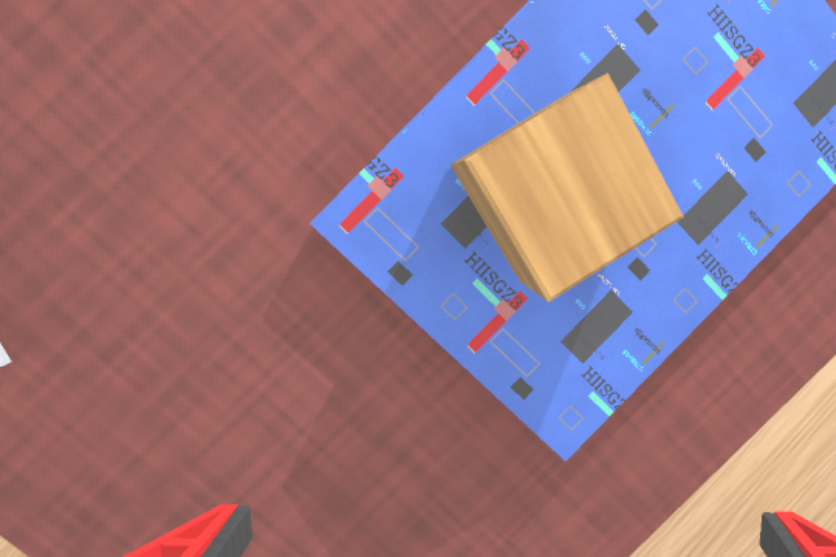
> on the wrist cam picture how far up or down is point <180, 222> from where the fingers aim
23 millimetres up
> quick check: the book left or right of the tool tip
right
> how far forward along the approach axis is the book relative to the finger tips
188 millimetres
> Where do I need to move, side to side and up and down, to be pointing at the block?
20 millimetres to the right, 40 millimetres up
